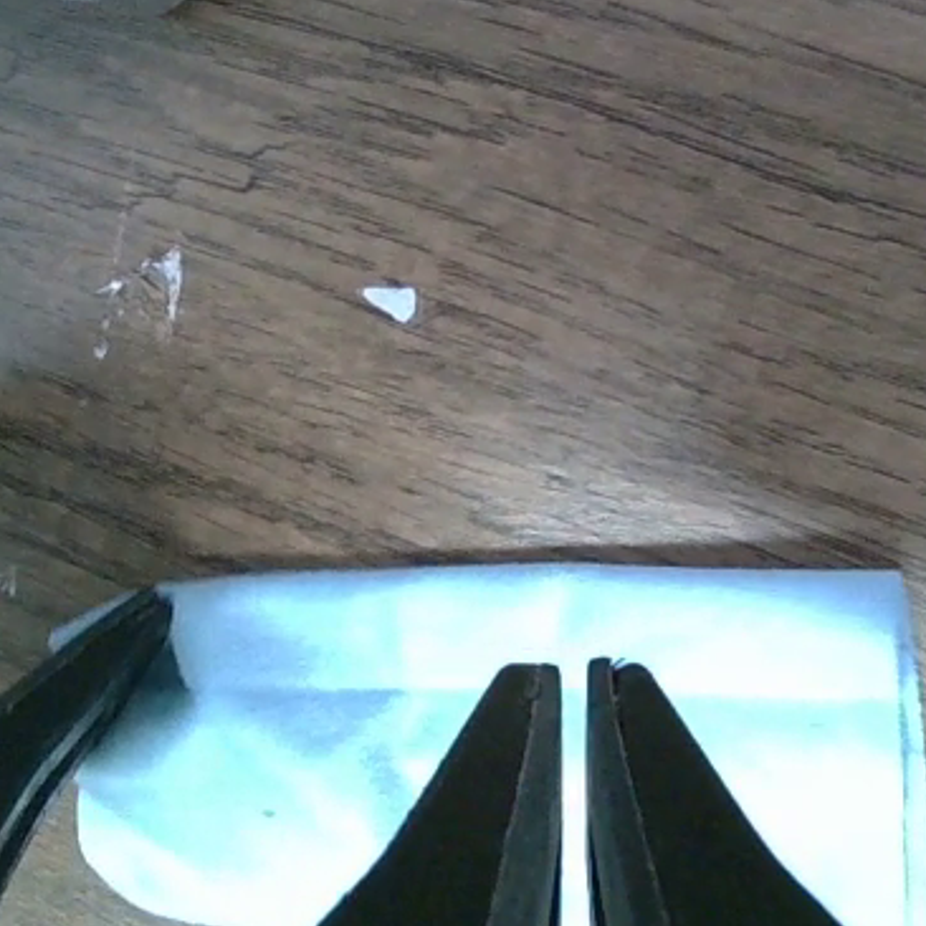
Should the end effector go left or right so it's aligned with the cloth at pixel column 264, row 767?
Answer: left
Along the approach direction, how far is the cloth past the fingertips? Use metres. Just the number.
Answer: 0.036
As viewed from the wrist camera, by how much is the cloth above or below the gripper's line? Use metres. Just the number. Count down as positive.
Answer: +0.046
